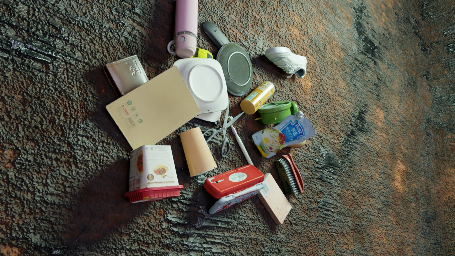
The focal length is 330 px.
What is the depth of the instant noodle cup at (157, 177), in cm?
77.9
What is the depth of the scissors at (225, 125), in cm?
99.0
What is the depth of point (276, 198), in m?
1.09
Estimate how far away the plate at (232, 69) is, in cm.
108.1
